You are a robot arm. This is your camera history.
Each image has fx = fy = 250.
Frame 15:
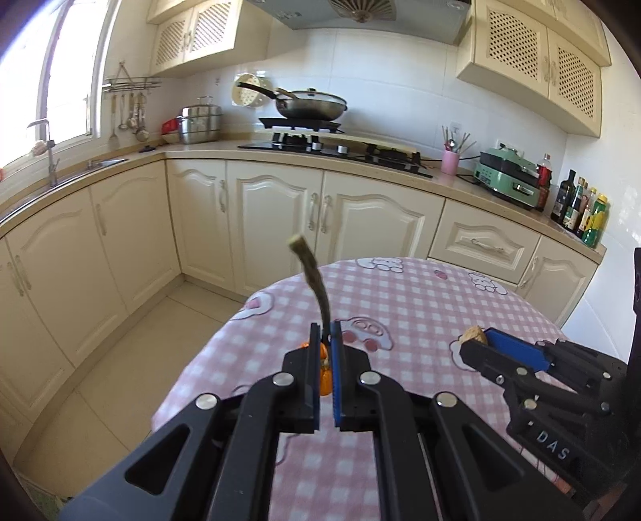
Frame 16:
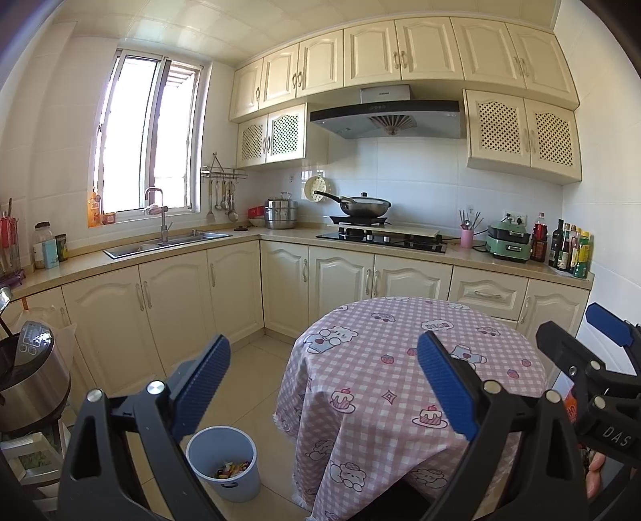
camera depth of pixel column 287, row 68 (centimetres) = 141.5
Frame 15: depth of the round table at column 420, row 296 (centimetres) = 32.5
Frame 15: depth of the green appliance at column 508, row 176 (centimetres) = 68.4
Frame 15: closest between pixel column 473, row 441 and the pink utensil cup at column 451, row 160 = pixel column 473, row 441
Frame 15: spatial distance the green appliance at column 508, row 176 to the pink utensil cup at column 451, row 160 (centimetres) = 32.8
